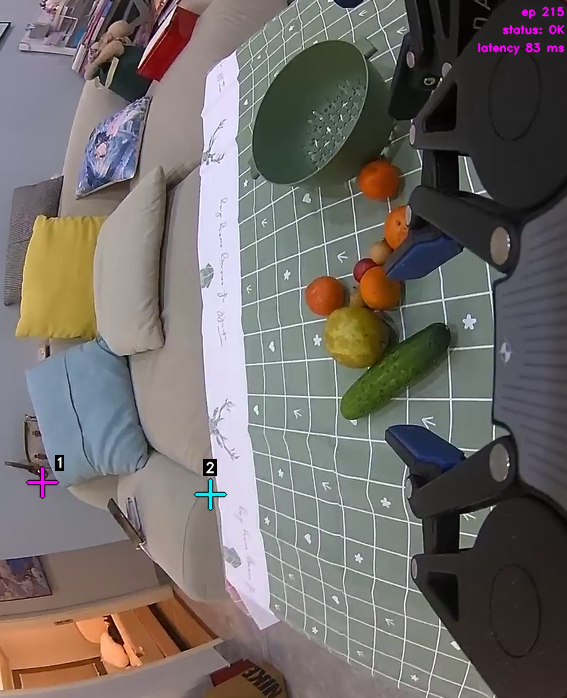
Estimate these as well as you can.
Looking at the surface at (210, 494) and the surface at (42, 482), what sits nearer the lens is the surface at (210, 494).
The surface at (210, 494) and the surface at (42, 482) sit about 0.963 meters from each other.
